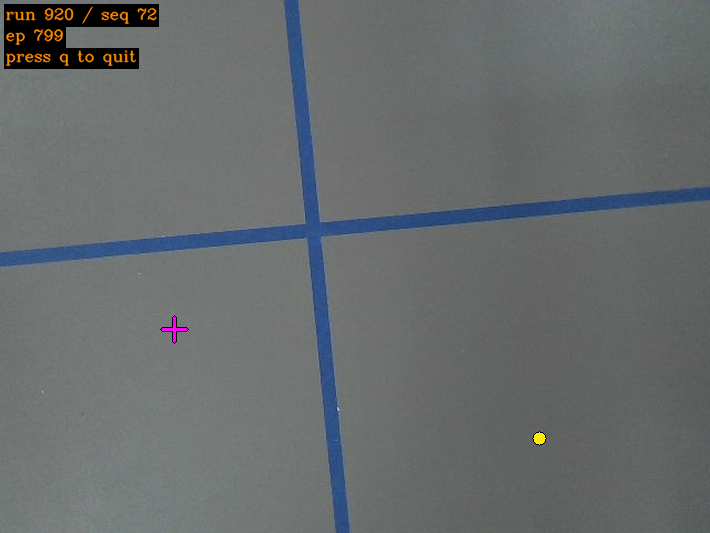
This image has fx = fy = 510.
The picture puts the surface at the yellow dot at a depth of 0.38 m.
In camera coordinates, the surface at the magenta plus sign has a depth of 0.37 m.
